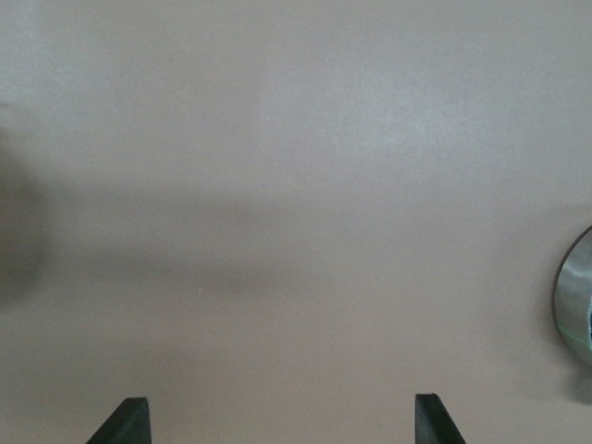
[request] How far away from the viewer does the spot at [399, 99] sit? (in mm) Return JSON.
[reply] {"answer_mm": 552}
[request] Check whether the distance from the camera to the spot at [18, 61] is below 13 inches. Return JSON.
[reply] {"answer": false}
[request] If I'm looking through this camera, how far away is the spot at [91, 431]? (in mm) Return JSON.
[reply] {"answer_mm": 637}
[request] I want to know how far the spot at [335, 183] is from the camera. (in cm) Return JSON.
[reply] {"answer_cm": 57.0}
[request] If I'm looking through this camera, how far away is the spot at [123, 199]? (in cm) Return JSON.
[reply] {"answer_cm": 58.7}
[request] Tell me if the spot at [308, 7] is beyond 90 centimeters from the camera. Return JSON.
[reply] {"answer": false}
